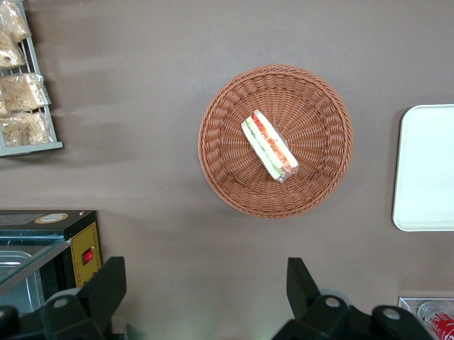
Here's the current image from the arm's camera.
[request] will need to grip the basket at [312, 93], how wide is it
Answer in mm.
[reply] About 290 mm
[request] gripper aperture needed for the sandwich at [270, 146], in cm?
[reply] About 5.2 cm
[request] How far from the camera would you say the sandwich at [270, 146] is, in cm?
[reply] About 48.7 cm
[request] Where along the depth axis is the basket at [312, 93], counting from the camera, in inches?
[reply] About 20.6 in
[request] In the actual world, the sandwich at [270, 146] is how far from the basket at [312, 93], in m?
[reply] About 0.140 m
